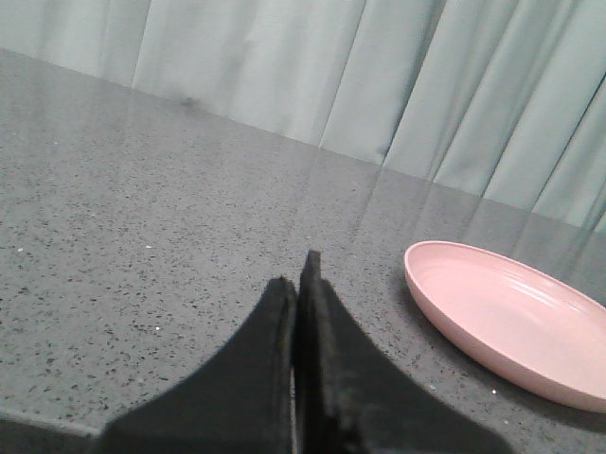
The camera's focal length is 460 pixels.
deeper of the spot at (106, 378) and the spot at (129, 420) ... the spot at (106, 378)
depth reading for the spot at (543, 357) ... 344 millimeters
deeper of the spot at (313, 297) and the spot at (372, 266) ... the spot at (372, 266)
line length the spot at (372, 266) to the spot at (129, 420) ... 358 millimeters
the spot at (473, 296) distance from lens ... 402 millimeters
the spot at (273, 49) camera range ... 738 millimeters
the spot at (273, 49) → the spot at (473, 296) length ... 508 millimeters
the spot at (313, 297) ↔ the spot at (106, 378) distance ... 144 millimeters
